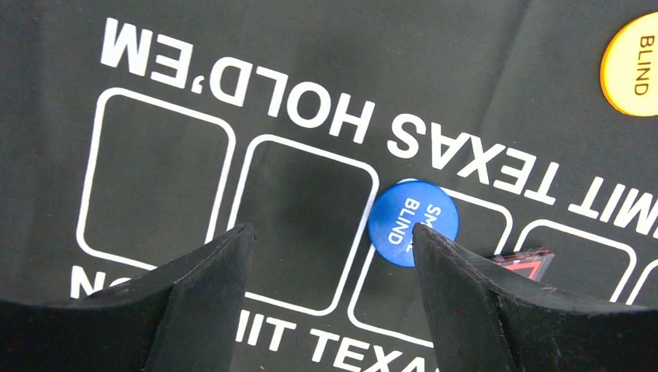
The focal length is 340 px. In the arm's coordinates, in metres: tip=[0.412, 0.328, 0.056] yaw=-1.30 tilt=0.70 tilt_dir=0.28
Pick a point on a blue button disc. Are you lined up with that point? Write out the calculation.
Blue button disc: at (414, 201)
Where the gripper would land if it went straight down: (331, 230)
Offset right in the picture: about 0.044 m
Offset up in the picture: about 0.016 m
Picture right, in the arm's axes = (cos(yaw), sin(yaw)) = (cos(-1.30), sin(-1.30)) = (0.267, -0.964)
Picture up, in the arm's axes = (-sin(yaw), cos(yaw)) = (0.964, 0.267)
Move = offset right * picture right + offset up * picture up = 0.044 * (0.267, -0.964) + 0.016 * (0.964, 0.267) = (0.027, -0.038) m
New position = tip + move = (0.412, 0.328) + (0.027, -0.038) = (0.439, 0.290) m
Length of the move = sqrt(0.027^2 + (-0.038)^2) = 0.047 m
Lined up (within 0.02 m)? 0.047 >= 0.02, so no
